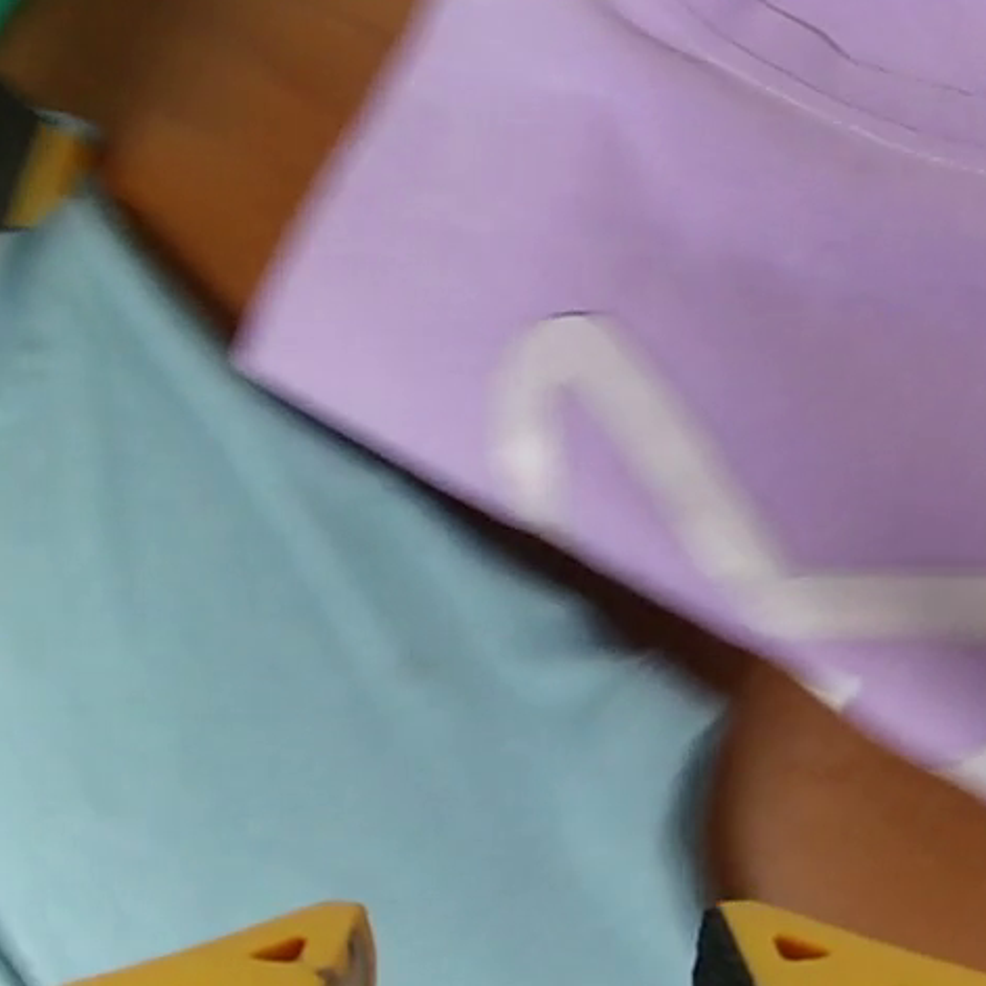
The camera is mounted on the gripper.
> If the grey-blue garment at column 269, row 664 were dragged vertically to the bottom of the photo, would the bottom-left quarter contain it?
yes
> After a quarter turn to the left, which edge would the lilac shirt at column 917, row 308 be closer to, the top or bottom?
top
